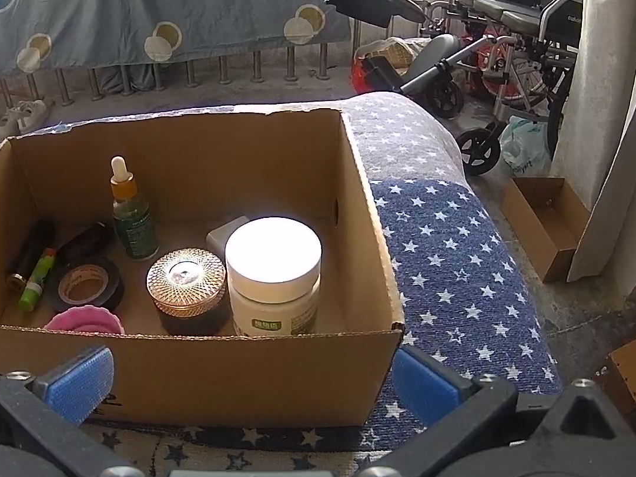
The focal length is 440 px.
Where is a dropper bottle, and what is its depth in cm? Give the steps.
Position in the image: (132, 209)
Endpoints: (112, 211), (148, 203)
Size in pixels = √((148 - 112)² + (211 - 203)²) = 37 px
True size ≈ 3.2 cm
Depth = focal length × true size / size in pixels = 440 × 3.2 / 37 = 38.1 cm
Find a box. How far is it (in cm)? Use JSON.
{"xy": [207, 169], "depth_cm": 41.9}
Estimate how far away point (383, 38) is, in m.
1.71
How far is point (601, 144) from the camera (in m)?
0.83
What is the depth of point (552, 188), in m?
1.10
